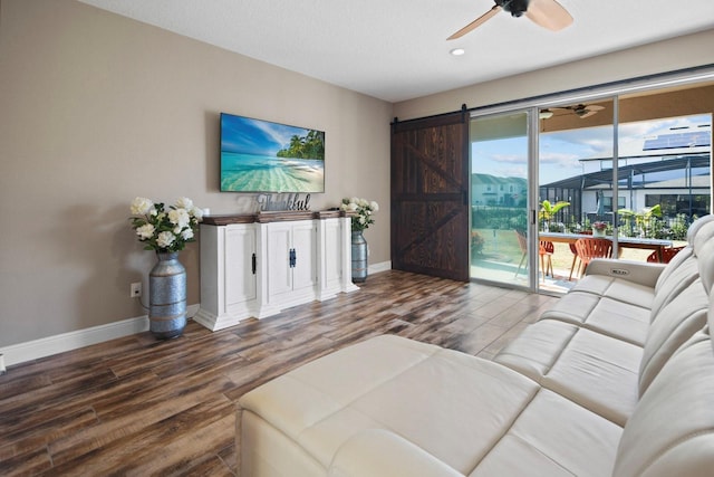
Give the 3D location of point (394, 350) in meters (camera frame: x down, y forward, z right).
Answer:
(0.49, 1.57, 0.16)

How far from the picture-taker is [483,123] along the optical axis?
16.2 ft

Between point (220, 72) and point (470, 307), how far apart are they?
3.61 meters

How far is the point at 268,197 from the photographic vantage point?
13.7 feet

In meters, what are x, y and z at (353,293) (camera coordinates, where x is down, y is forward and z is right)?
(0.69, 4.51, -0.05)

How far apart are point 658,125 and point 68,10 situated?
6.71 m

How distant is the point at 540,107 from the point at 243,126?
140 inches

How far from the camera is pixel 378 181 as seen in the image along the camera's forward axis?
5.71 m

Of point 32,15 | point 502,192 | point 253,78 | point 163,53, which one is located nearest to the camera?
point 32,15

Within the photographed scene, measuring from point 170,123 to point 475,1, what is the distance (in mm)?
2853

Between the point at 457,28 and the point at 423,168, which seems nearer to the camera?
the point at 457,28

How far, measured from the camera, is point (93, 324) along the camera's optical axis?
9.76 feet

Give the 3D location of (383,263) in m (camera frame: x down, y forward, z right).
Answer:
(0.40, 5.88, 0.43)

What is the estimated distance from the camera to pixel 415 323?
134 inches

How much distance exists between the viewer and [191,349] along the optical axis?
9.34 ft

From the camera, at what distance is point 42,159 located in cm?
268

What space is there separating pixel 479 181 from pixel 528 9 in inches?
105

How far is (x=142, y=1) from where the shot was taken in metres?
2.83

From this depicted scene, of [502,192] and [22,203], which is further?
[502,192]

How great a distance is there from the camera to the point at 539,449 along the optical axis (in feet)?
3.21

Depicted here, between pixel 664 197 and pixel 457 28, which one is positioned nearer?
pixel 457 28

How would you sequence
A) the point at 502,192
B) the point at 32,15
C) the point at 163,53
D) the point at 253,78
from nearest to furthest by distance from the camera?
the point at 32,15 → the point at 163,53 → the point at 253,78 → the point at 502,192

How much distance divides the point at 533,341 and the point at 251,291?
2.72 m
